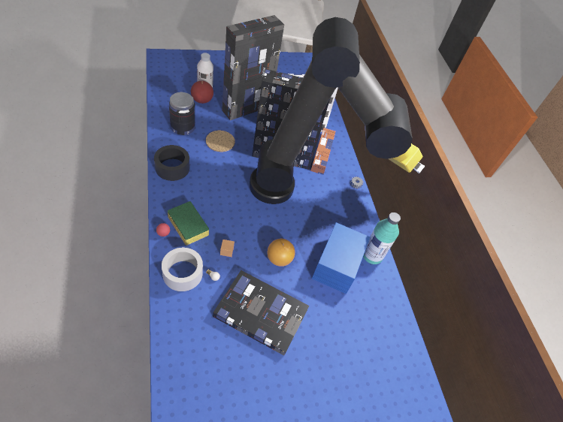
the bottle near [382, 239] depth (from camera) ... 1.20 m
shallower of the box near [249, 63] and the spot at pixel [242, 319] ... The spot at pixel [242, 319]
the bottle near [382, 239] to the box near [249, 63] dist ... 0.68 m
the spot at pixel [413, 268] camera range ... 1.45 m
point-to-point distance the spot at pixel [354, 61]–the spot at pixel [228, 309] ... 0.65 m
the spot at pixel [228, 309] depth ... 1.13 m
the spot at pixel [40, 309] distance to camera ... 1.69 m
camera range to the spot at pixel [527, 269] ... 2.13 m
